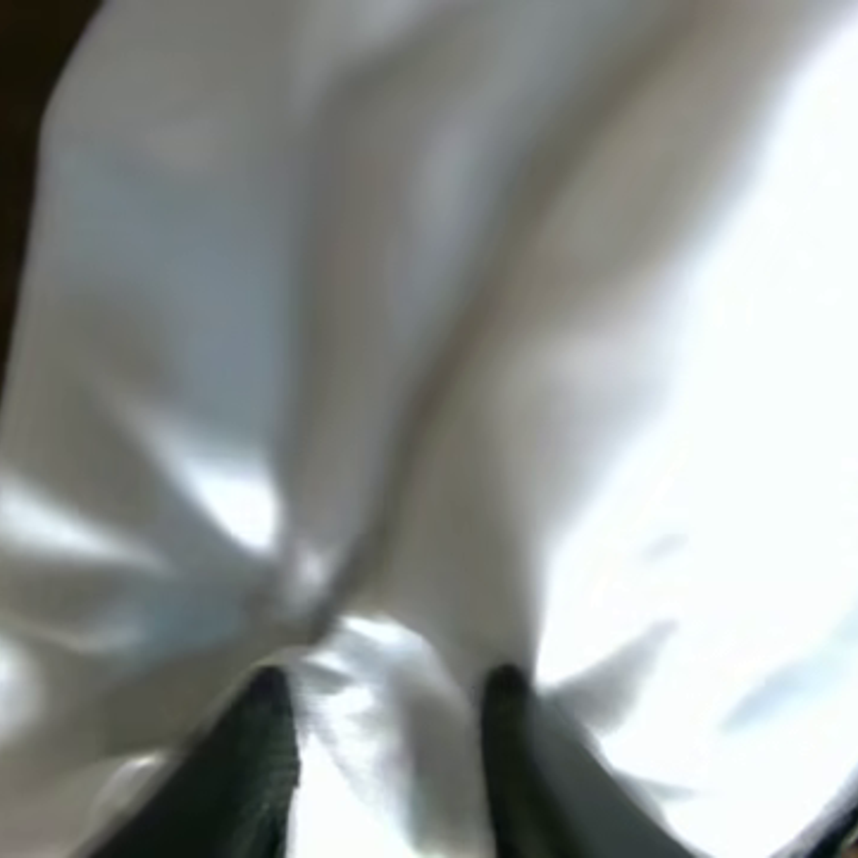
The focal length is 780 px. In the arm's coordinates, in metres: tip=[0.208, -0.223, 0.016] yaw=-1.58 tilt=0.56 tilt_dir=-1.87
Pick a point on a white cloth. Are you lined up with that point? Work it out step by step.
White cloth: pixel (384, 706)
Where the gripper would land: (334, 631)
Gap right in the picture: about 0.005 m
Gap up in the picture: about -0.014 m
Picture right, in the arm's axes = (cos(yaw), sin(yaw)) = (cos(-1.58), sin(-1.58)) = (-0.009, -1.000)
Picture up, in the arm's axes = (-sin(yaw), cos(yaw)) = (1.000, -0.009)
Move = gap right * picture right + gap up * picture up = 0.005 * (-0.009, -1.000) + (-0.014) * (1.000, -0.009) = (-0.014, -0.005) m
Target = tip + move = (0.208, -0.223) + (-0.014, -0.005) = (0.194, -0.228) m
Distance to move = sqrt((-0.014)^2 + (-0.005)^2) = 0.015 m
Lined up (within 0.02 m)? 0.015 < 0.02, so yes
